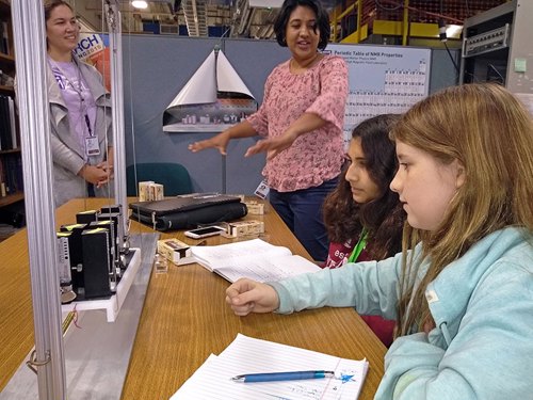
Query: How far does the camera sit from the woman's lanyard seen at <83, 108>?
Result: Around 295.7 cm.
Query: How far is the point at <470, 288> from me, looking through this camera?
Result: Around 221.6 cm.
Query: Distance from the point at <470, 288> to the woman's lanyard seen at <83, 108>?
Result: Around 170.9 cm.
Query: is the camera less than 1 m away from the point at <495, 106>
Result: Nope.
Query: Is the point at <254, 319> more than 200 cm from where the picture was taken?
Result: Yep.
